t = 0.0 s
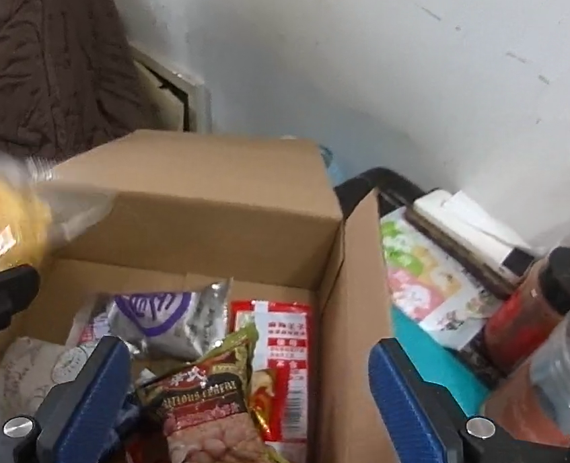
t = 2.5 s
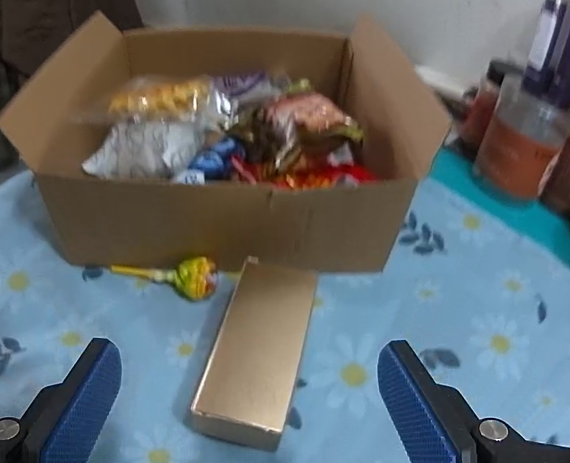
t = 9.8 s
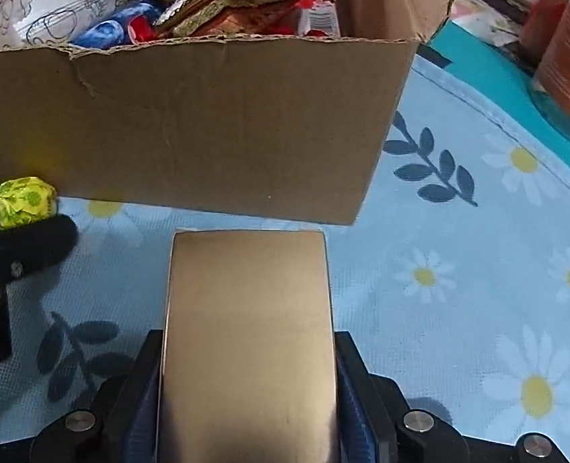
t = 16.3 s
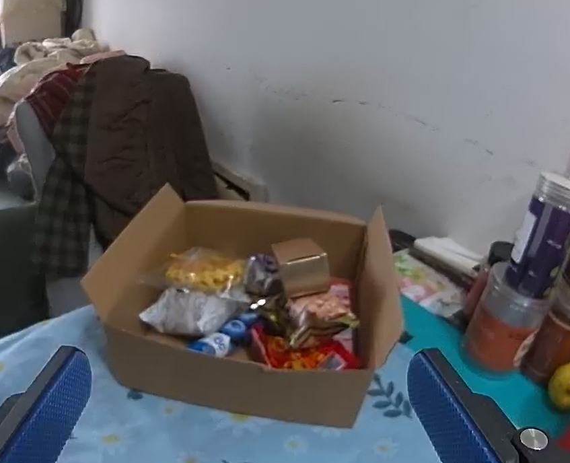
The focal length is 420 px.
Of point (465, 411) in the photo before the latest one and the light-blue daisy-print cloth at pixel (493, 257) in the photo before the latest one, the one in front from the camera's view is point (465, 411) in the photo before the latest one.
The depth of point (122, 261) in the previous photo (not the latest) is 15.0 cm.
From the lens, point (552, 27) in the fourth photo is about 43.3 cm away.
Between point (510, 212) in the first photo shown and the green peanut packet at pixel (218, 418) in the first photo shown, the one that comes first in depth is the green peanut packet at pixel (218, 418) in the first photo shown.
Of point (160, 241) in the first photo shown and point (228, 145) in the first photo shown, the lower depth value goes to point (160, 241) in the first photo shown.
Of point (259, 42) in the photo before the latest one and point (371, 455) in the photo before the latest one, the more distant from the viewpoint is point (259, 42) in the photo before the latest one.
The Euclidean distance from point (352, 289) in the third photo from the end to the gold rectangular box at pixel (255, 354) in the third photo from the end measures 10.4 cm.
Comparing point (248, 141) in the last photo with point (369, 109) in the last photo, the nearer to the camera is point (369, 109) in the last photo.
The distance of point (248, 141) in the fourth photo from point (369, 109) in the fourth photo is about 44.0 cm.
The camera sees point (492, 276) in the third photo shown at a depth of 15.7 cm.
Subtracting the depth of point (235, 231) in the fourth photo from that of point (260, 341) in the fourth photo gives -13.3 cm.
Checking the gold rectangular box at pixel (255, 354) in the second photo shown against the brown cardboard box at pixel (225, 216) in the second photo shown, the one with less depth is the gold rectangular box.
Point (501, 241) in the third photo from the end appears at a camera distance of 33.1 cm.
